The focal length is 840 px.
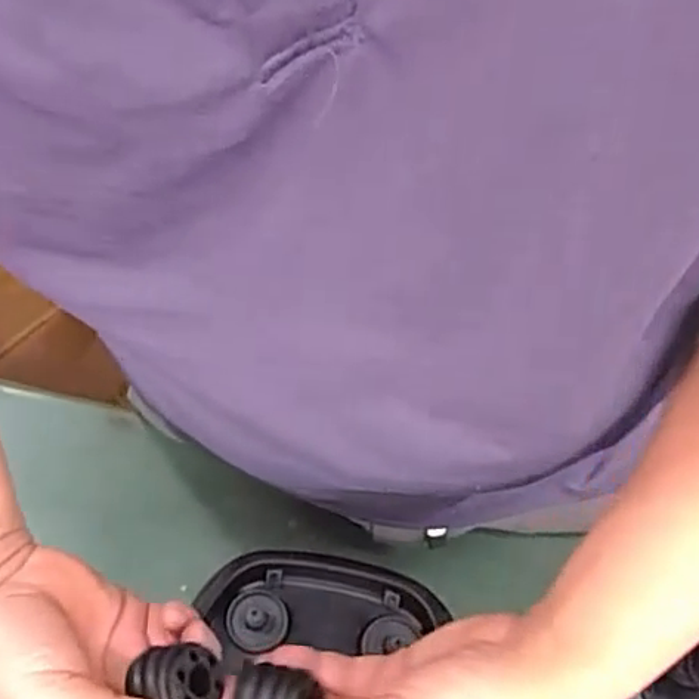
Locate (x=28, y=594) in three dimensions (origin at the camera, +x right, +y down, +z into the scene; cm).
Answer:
(-15.7, 12.0, 38.1)

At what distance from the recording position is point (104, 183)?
24.5 centimetres

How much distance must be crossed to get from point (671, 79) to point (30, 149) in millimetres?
160

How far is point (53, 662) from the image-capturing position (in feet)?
1.17

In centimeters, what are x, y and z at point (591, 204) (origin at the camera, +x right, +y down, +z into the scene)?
(6.3, -3.6, 24.2)

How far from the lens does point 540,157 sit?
237 mm

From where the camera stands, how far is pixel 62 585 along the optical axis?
401 mm

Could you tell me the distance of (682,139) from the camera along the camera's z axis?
8.56 inches

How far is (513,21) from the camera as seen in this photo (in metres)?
0.21

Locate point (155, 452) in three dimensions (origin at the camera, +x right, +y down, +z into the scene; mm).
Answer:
(-155, 84, 645)

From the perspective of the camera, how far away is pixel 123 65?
0.21 metres

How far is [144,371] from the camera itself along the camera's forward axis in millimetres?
344

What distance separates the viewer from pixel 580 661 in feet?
1.16
